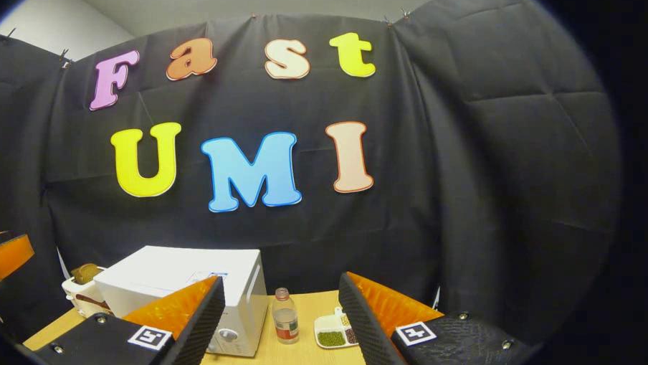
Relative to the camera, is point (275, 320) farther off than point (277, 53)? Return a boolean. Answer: False
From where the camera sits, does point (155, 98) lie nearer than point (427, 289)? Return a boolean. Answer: True
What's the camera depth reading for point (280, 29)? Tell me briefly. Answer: In camera coordinates, point (280, 29) has a depth of 77.5 cm.
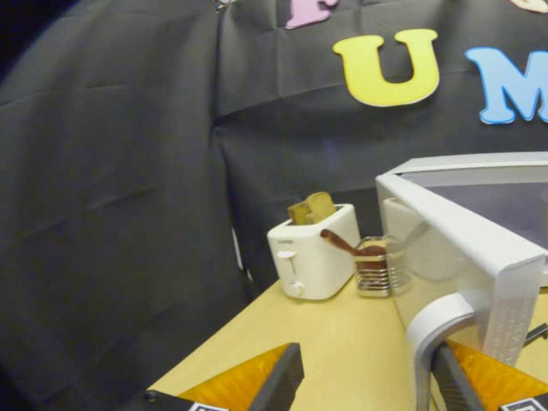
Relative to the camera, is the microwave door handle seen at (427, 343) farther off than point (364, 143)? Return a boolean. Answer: False
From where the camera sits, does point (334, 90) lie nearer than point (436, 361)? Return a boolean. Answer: False
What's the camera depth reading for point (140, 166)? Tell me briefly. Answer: In camera coordinates, point (140, 166) has a depth of 78.9 cm.
